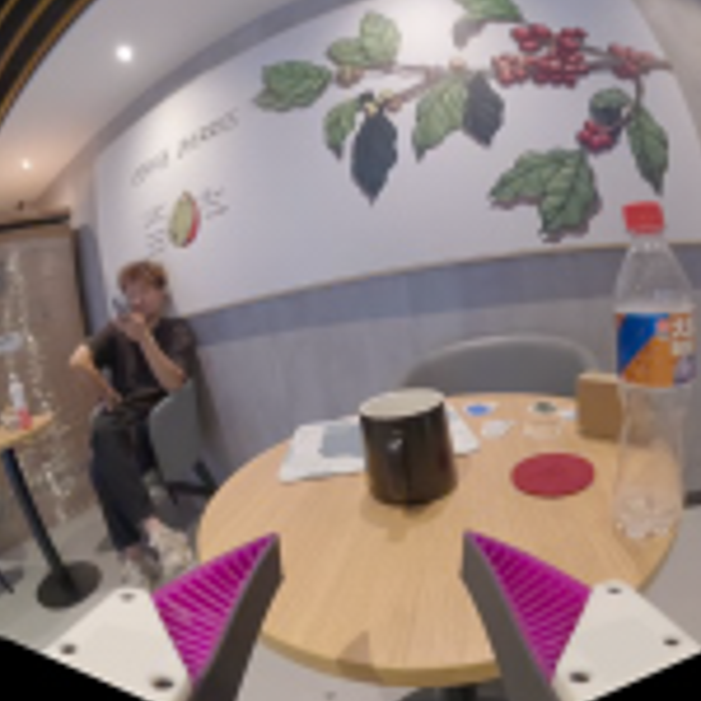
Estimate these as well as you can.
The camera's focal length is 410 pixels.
far object the red coaster seen at (x=553, y=474) vs the person seen at (x=147, y=371): the person
far object the dark cup-like vessel seen at (x=404, y=450) vs the round wooden table seen at (x=315, y=577): the dark cup-like vessel
far object the surface at (x=366, y=390) vs the surface at (x=689, y=198): the surface at (x=366, y=390)
far object the surface at (x=282, y=207) vs the surface at (x=595, y=254): the surface at (x=282, y=207)
far object the surface at (x=179, y=507) vs the surface at (x=324, y=287): the surface at (x=179, y=507)
measured depth of the surface at (x=357, y=455): 54.2 centimeters
